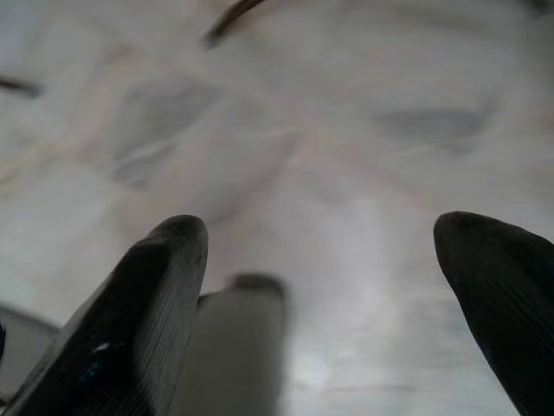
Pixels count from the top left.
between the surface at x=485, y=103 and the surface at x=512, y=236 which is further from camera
The surface at x=485, y=103.
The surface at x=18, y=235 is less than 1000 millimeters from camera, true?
Yes.
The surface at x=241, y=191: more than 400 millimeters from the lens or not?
Yes.
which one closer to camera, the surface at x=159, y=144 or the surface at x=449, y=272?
The surface at x=449, y=272.
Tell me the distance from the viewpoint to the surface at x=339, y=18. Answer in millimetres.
774 millimeters.
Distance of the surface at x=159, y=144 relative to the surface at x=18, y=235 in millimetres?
377 millimeters.
